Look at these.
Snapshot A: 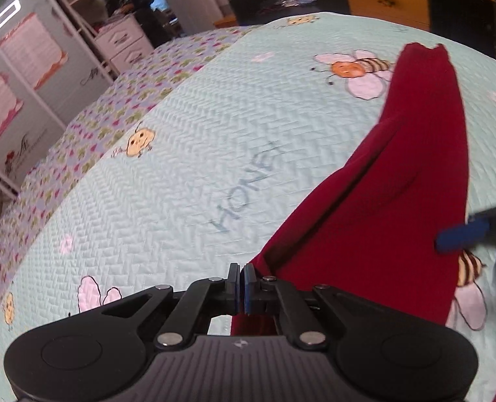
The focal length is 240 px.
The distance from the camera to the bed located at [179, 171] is 0.33 metres.
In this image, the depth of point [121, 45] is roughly 1.42 metres.
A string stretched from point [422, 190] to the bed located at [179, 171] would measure 0.29 metres.
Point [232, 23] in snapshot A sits 1.34 metres from the camera.
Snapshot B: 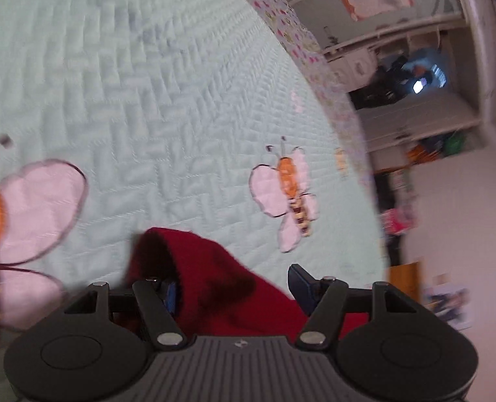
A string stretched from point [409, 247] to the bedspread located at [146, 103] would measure 2.23 metres.
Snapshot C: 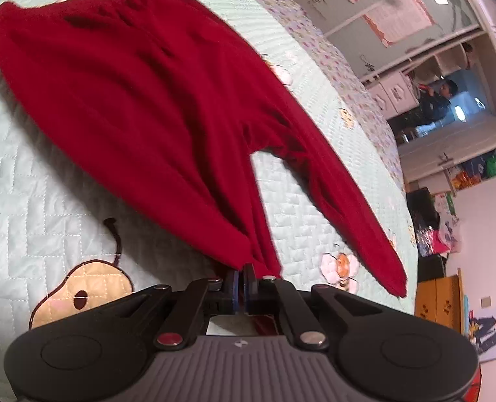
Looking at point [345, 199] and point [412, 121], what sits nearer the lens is point [345, 199].
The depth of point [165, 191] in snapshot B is 0.15 metres.
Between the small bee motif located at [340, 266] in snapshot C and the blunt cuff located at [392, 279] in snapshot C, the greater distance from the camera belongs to the blunt cuff.
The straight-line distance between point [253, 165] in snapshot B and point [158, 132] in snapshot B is 0.11 metres.
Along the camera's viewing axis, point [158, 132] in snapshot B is 0.16 metres out.
